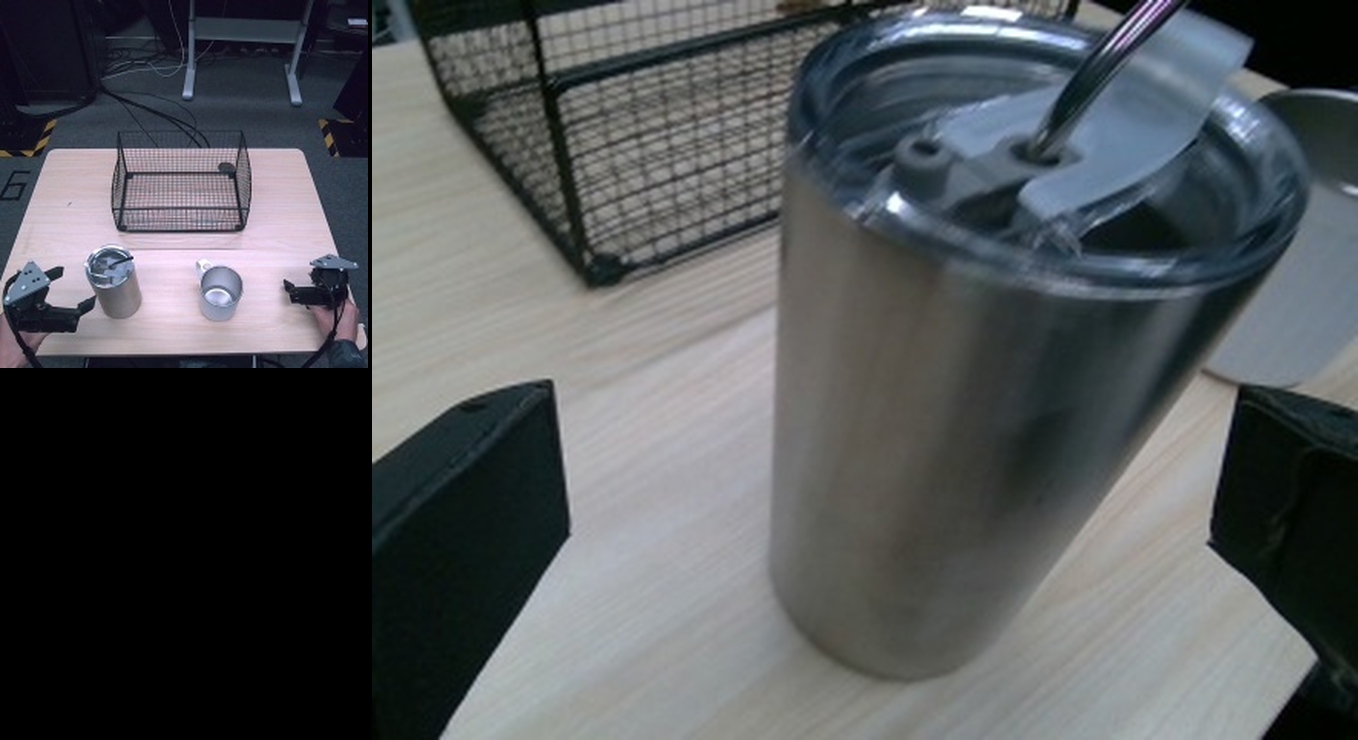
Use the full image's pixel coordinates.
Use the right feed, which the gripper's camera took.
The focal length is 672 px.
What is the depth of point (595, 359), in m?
0.287
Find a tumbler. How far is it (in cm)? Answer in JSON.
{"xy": [977, 344], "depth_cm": 10.3}
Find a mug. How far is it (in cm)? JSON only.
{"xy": [1346, 233], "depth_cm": 24.0}
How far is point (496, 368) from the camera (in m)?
0.279
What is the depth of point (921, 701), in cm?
20.8
